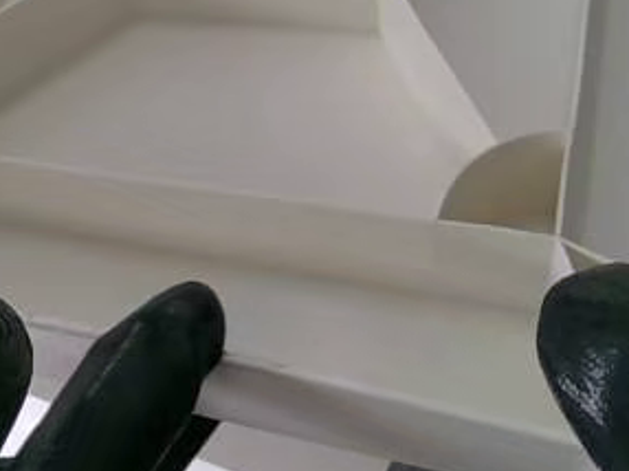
* **lens-to-spot at pixel column 561, row 335 distance (centimeters):** 10.1
* **direct distance the spot at pixel column 221, row 406–the spot at pixel column 238, row 238 (centimeters):** 4.1
* **distance camera to the spot at pixel column 161, row 337 (centimeters):** 19.2
* **deeper of the spot at pixel column 361, row 395 and the spot at pixel column 221, row 406:** spot at pixel column 221, row 406
* **depth of the spot at pixel column 192, row 423 (centimeters):** 21.3
* **the spot at pixel column 238, row 238 z-depth (centimeters):** 19.6
